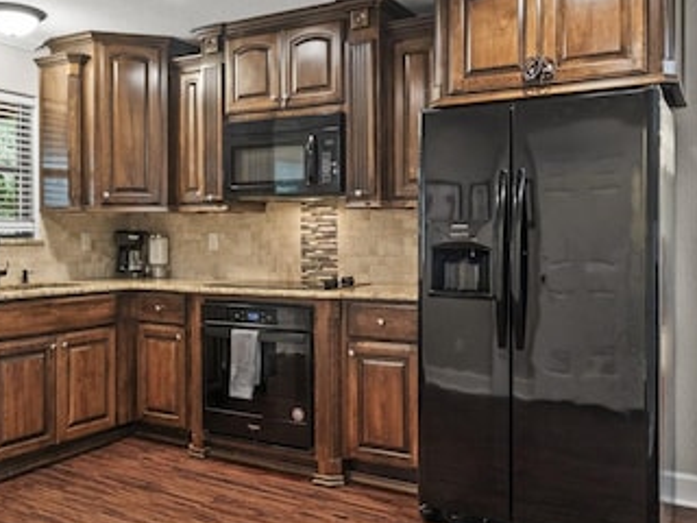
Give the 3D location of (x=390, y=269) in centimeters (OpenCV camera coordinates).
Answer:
(24, 4, 442)

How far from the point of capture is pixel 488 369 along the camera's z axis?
10.5ft

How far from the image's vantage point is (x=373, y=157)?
4.00 meters

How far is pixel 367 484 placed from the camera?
3.83 meters

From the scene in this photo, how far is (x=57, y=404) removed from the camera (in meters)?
3.96

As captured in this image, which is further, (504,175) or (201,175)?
(201,175)

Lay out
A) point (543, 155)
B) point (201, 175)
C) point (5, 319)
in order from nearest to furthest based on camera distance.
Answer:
point (543, 155) < point (5, 319) < point (201, 175)

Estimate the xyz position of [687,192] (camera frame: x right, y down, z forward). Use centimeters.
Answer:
(157, -33, 361)

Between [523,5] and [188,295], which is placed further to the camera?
[188,295]

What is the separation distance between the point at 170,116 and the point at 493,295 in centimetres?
252

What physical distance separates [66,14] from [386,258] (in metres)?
2.32

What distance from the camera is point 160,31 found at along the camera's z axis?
444cm

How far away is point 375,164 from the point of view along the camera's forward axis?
13.1ft

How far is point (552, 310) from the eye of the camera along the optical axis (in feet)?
10.0

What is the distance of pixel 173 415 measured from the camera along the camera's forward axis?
171 inches

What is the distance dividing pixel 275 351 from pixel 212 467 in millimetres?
734

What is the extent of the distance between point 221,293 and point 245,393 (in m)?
0.56

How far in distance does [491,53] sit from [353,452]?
2.04m

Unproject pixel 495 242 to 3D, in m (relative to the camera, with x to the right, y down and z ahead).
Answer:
(0.60, -0.08, 3.14)

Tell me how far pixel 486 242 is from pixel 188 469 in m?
2.05

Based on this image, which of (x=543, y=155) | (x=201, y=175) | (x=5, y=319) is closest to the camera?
(x=543, y=155)

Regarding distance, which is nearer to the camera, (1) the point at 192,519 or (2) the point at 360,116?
(1) the point at 192,519

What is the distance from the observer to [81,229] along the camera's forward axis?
16.3 feet
